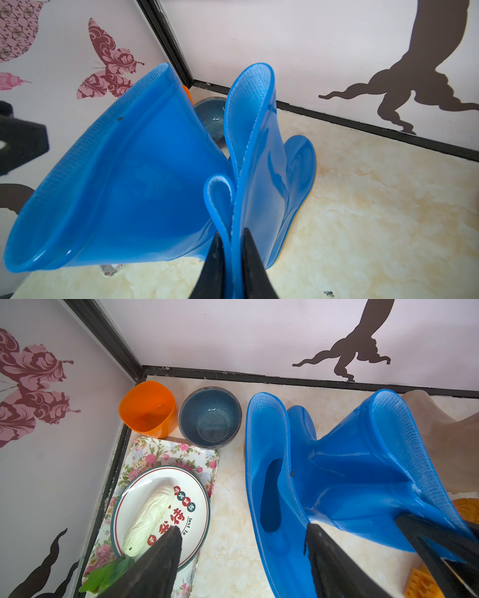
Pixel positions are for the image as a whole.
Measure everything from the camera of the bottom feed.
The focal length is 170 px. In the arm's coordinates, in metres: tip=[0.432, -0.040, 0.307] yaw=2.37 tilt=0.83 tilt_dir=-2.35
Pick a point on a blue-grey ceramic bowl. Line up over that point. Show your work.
Blue-grey ceramic bowl: at (209, 418)
Spot straight below the gripper: (240, 517)
Error right in the image ≈ -0.077 m
Error up in the image ≈ 0.214 m
Image right, in the arm's axes = (cos(yaw), sin(yaw)) = (cos(2.37), sin(2.37)) = (-0.717, 0.697)
Image up, in the arm's axes = (-sin(yaw), cos(yaw)) = (-0.697, -0.717)
Move = error right × image right + error up × image up = -0.077 × (-0.717, 0.697) + 0.214 × (-0.697, -0.717) = (-0.094, -0.207) m
Goal = tip + move = (0.432, -0.040) + (-0.094, -0.207) = (0.338, -0.247) m
Length of the move = √((-0.094)² + (-0.207)²) = 0.227 m
Lined up to begin with (within 0.02 m)? 0.227 ≥ 0.02, so no
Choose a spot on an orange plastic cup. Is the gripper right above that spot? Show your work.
Orange plastic cup: at (147, 410)
Spot straight below the gripper: (240, 517)
Error right in the image ≈ -0.229 m
Error up in the image ≈ 0.228 m
Image right, in the arm's axes = (cos(yaw), sin(yaw)) = (cos(2.37), sin(2.37)) = (-0.717, 0.697)
Image up, in the arm's axes = (-sin(yaw), cos(yaw)) = (-0.697, -0.717)
Move = error right × image right + error up × image up = -0.229 × (-0.717, 0.697) + 0.228 × (-0.697, -0.717) = (0.005, -0.323) m
Goal = tip + move = (0.432, -0.040) + (0.005, -0.323) = (0.437, -0.363) m
Length of the move = √(0.005² + (-0.323)²) = 0.323 m
Lined up (within 0.02 m)? 0.323 ≥ 0.02, so no
